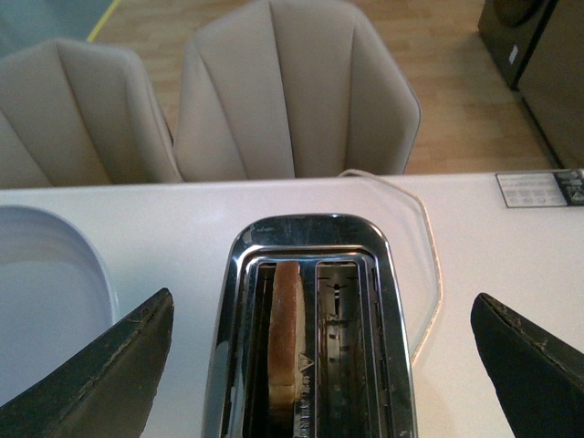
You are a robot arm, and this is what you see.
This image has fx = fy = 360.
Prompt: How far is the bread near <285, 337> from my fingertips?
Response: 17 cm

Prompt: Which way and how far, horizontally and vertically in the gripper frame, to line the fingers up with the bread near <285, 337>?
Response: 1 cm to the left / 13 cm down

